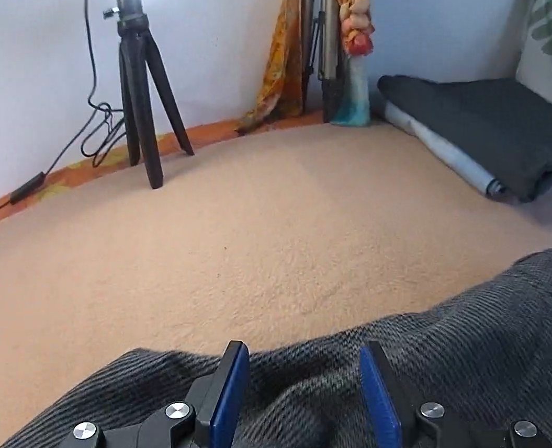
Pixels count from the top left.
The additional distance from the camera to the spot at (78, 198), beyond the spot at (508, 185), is 56 mm.
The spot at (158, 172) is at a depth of 316 mm.
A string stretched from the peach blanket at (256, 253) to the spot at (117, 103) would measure 314 mm.
